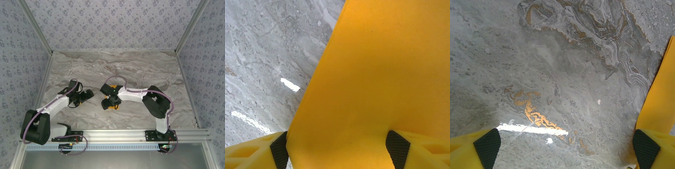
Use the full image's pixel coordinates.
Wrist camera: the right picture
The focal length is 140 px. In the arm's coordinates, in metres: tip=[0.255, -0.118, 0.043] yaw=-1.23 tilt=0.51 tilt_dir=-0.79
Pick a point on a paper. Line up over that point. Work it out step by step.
Paper: at (661, 88)
Going straight down, the gripper lands at: (548, 116)
Offset right in the image ≈ 0.163 m
Offset up in the image ≈ 0.007 m
Image right, in the arm's axes = (cos(yaw), sin(yaw)) = (cos(-1.23), sin(-1.23)) = (0.334, -0.942)
Image up, in the arm's axes = (-sin(yaw), cos(yaw)) = (0.942, 0.334)
Move = offset right × image right + offset up × image up = 0.163 × (0.334, -0.942) + 0.007 × (0.942, 0.334) = (0.061, -0.151) m
Target = tip + move = (0.255, -0.118) + (0.061, -0.151) = (0.316, -0.269) m
Length of the move = √(0.061² + (-0.151)²) = 0.163 m
Lined up before moving (within 0.02 m)? 0.163 ≥ 0.02, so no
